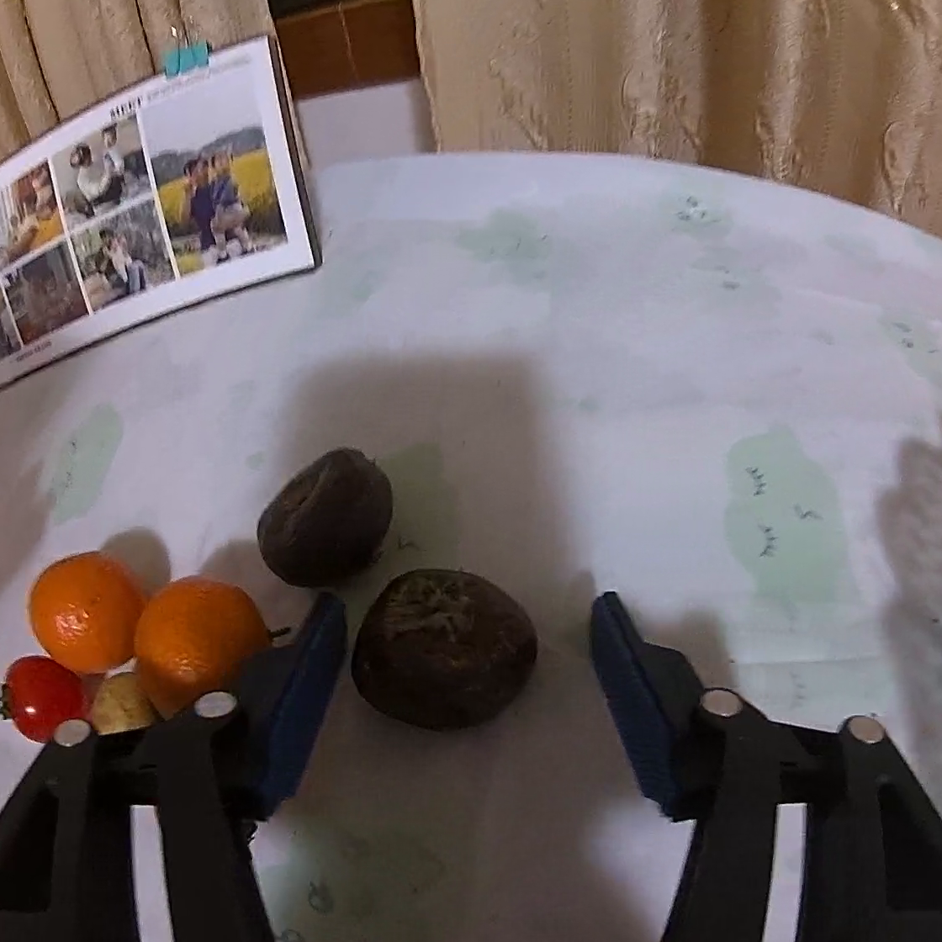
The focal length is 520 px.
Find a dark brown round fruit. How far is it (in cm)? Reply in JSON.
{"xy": [443, 653], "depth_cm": 10.4}
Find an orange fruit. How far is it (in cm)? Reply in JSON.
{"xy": [196, 630], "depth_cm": 9.7}
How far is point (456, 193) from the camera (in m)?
0.284
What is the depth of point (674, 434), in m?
0.160
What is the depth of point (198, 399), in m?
0.201
